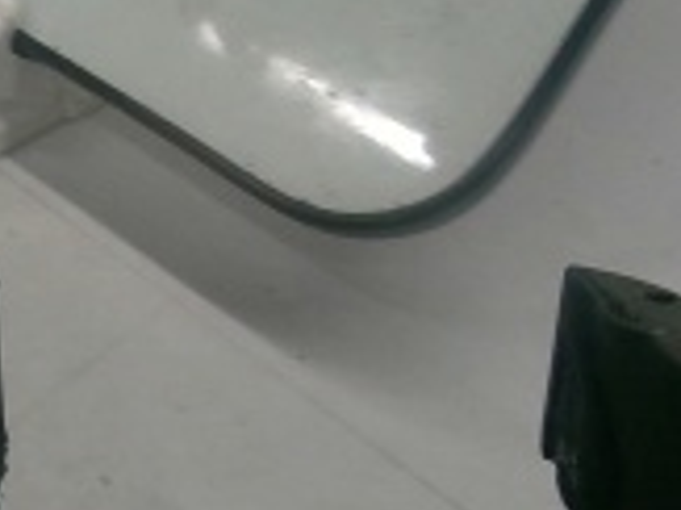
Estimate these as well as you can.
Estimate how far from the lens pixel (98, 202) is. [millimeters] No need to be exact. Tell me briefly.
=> Roughly 207 millimeters from the viewpoint.
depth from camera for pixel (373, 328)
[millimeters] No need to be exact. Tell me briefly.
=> About 194 millimeters from the camera.
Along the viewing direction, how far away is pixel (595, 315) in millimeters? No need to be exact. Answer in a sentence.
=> The camera is 97 millimeters from pixel (595, 315).
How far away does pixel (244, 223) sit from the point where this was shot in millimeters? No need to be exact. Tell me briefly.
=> Around 210 millimeters.
